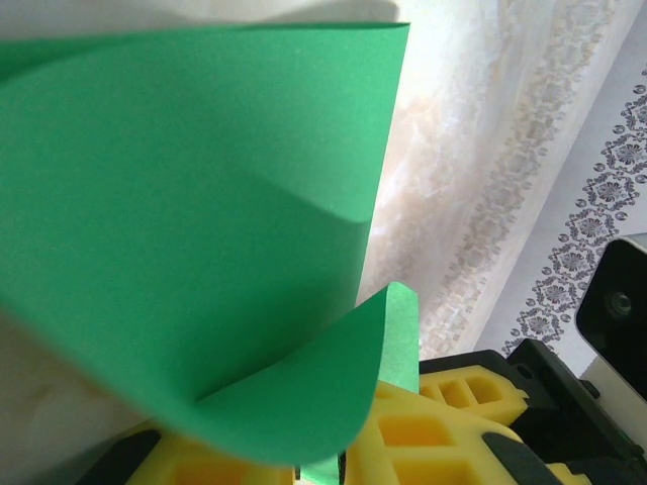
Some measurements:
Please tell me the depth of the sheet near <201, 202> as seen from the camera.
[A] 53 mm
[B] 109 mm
A
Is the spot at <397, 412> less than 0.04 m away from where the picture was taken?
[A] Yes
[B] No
B
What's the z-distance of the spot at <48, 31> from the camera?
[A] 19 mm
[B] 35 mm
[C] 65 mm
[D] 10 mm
B
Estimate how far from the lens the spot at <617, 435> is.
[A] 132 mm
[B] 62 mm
A
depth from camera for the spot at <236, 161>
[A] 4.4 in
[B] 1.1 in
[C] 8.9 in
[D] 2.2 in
D
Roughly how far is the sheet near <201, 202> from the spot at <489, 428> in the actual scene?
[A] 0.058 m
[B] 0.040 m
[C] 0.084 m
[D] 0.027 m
A
